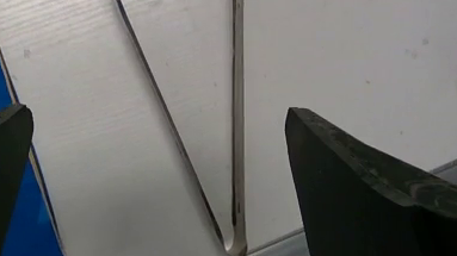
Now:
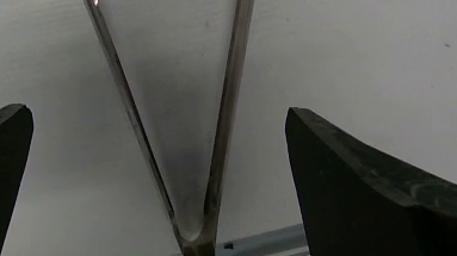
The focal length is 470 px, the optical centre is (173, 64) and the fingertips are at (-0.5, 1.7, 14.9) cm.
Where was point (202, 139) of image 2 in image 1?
[223, 166]
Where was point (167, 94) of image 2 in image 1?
[199, 134]
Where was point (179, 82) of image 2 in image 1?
[204, 125]
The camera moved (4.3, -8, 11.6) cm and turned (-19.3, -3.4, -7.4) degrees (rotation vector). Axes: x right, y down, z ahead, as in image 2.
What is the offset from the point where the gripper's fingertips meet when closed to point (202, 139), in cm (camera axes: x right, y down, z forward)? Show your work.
In image 1: (223, 166)
Lens distortion: small
Corrected for the turn = (223, 166) rotated by (19.3, 3.4, 7.4) degrees = (247, 14)
Parallax in y = 14 - 139 = -125 px
Pixels from centre = 14 - 64 = -50 px
Depth = (focal length × move down - pixels from centre × move ahead) / parallax = (470 × (-8) - (-50) × 11.6) / (-125) = (-3760 - (-580)) / (-125) = -3180 / (-125) = 25.4 cm
Right of the camera = (x - centre x) × depth / focal length = (202 - 173) × 25.4 / 470 = 1.6 cm
Down from the camera = (y - centre y) × depth / focal length = (139 - 64) × 25.4 / 470 = 4.1 cm
Offset = (right, down, depth) - fingertips = (1.6, 4.1, 25.4) - (-0.5, 1.7, 14.9) = (2.1, 2.4, 10.5) cm
Between the fingers? no
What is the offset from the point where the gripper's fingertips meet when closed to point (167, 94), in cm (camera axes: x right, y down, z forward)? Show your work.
In image 1: (199, 134)
Lens distortion: small
Corrected for the turn = (199, 134) rotated by (19.3, 3.4, 7.4) degrees = (229, -21)
Parallax in y = -21 - 94 = -115 px
Pixels from centre = -21 - 64 = -85 px
Depth = (focal length × move down - pixels from centre × move ahead) / parallax = (470 × (-8) - (-85) × 11.6) / (-115) = (-3760 - (-986)) / (-115) = -2774 / (-115) = 24.1 cm
Right of the camera = (x - centre x) × depth / focal length = (167 - 173) × 24.1 / 470 = -0.3 cm
Down from the camera = (y - centre y) × depth / focal length = (94 - 64) × 24.1 / 470 = 1.5 cm
Offset = (right, down, depth) - fingertips = (-0.3, 1.5, 24.1) - (-0.5, 1.7, 14.9) = (0.2, -0.2, 9.2) cm
Between the fingers? no
